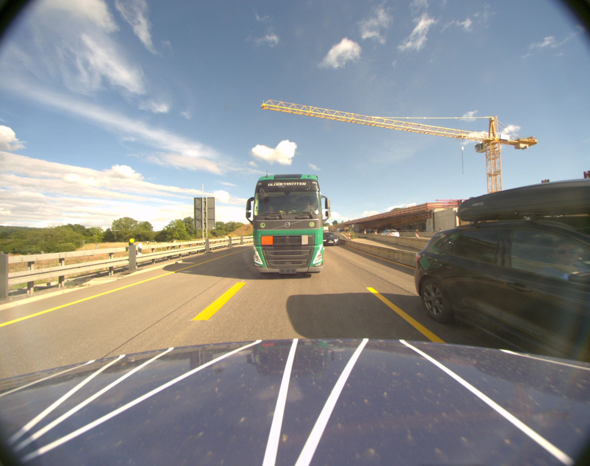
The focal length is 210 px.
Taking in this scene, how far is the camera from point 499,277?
103 inches

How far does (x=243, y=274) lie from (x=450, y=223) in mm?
7170

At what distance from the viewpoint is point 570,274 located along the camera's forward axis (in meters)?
2.67

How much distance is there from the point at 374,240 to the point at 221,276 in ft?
84.5

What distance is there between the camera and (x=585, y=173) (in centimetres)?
1781

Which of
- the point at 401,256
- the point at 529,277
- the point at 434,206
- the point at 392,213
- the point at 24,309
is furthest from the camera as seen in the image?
the point at 392,213

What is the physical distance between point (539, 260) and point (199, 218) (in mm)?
20841

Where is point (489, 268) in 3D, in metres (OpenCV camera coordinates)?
(2.51, 0.43, 2.68)

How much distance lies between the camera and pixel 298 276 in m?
7.90

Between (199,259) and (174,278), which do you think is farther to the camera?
(199,259)

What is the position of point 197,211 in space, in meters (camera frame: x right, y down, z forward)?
(-9.24, -2.26, 19.44)

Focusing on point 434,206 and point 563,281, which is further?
point 434,206

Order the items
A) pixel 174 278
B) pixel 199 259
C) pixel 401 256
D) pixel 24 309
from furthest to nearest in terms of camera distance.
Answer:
pixel 199 259
pixel 401 256
pixel 174 278
pixel 24 309

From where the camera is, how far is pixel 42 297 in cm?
626

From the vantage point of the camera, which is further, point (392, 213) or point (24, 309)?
point (392, 213)

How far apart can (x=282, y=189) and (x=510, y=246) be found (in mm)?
5588

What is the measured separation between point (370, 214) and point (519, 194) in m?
44.2

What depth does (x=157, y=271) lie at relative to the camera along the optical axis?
10.1 m

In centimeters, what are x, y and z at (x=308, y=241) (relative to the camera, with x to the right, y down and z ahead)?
(42, 20, 699)

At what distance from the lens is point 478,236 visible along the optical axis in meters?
2.77

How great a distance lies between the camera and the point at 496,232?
288cm

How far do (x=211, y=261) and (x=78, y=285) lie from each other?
6159 mm

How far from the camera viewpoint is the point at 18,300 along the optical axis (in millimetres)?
5925
